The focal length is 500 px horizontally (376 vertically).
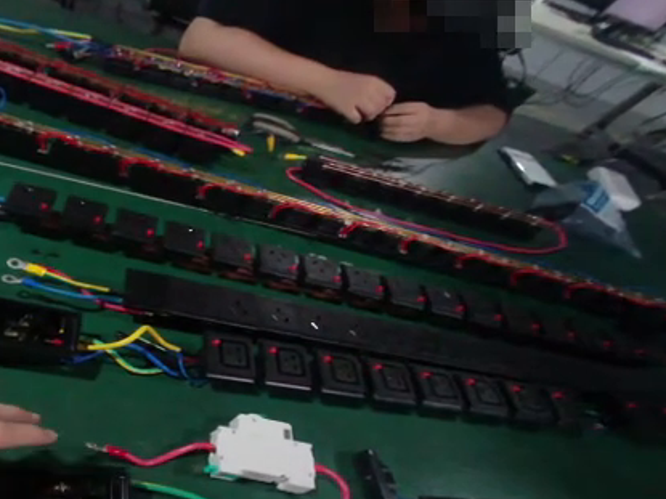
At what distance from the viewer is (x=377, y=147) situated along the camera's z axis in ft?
3.508

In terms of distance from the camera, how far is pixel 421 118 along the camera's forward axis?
3.587 feet

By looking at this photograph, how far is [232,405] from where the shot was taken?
15.76 inches

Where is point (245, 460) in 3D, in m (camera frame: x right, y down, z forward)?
(-0.051, 0.197, 0.333)

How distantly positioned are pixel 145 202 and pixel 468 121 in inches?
31.27

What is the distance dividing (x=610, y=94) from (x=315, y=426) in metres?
7.730

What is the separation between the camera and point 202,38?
95.6 cm

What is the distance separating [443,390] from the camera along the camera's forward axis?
1.680 ft

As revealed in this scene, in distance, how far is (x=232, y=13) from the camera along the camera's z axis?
1.228 metres

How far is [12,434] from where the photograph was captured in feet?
0.564

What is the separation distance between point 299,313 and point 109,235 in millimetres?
214

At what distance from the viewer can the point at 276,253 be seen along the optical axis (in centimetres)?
57.2

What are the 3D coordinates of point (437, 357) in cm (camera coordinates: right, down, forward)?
(10.1, 14.3, 55.0)

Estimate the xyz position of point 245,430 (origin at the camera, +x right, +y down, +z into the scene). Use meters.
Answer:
(-0.056, 0.179, 0.361)

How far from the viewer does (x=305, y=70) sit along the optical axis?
97.9 cm
